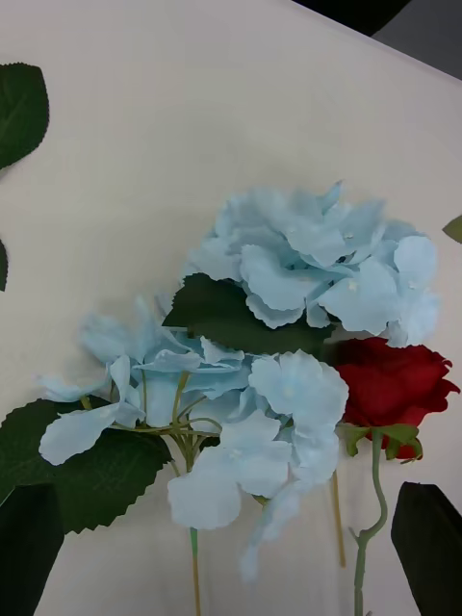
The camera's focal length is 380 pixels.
| depth of the spot at (195, 32) | 27.0 cm |
| dist the spot at (166, 12) to the spot at (325, 83) | 13.3 cm |
| d(the spot at (156, 20), the spot at (230, 434)) | 27.9 cm |
| camera-to-spot at (325, 83) distance | 30.6 cm |
| measured depth of the spot at (54, 192) | 23.6 cm |
| distance the spot at (54, 192) to the spot at (195, 32) | 15.7 cm |
